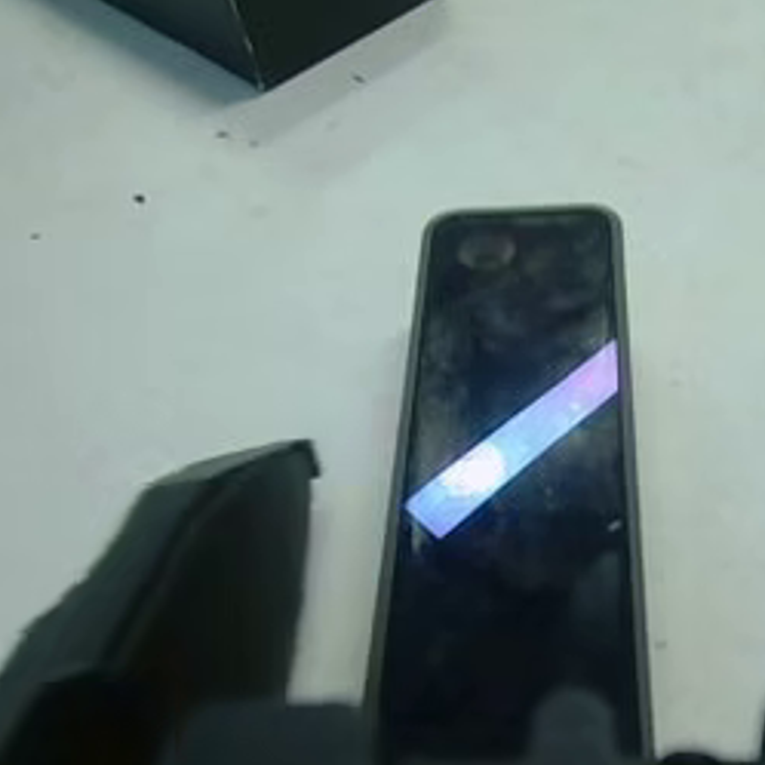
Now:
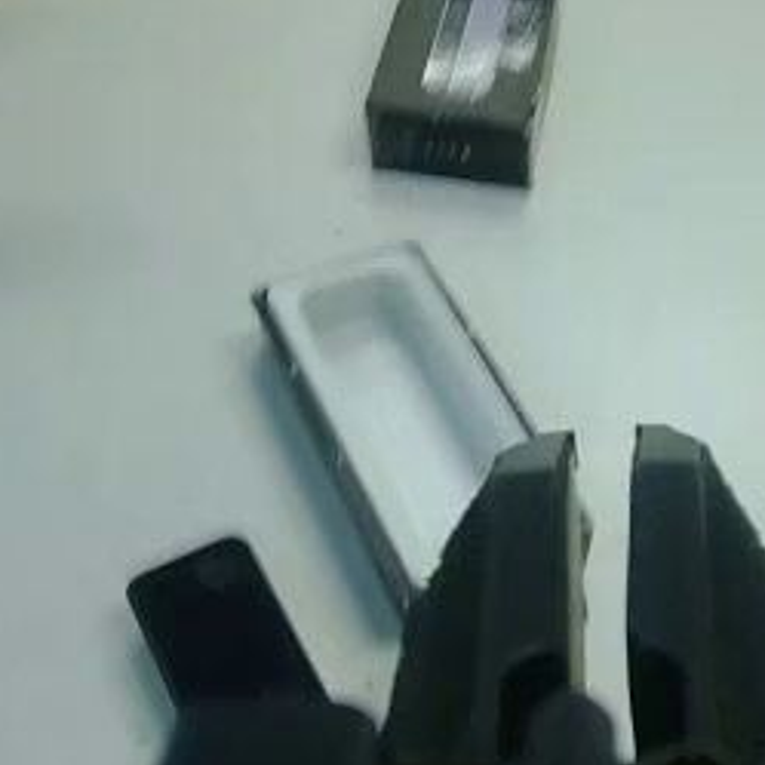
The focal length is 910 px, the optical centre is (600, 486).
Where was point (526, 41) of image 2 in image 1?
out of view
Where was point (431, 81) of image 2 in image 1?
out of view
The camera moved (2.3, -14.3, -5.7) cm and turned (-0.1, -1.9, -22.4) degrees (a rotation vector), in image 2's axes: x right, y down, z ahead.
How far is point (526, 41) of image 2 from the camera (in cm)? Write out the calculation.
Same point in image 1: out of view, so can't triangulate
Depth ~ 31.2 cm
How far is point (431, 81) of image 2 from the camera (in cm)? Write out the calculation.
Same point in image 1: out of view, so can't triangulate
Depth ~ 29.5 cm
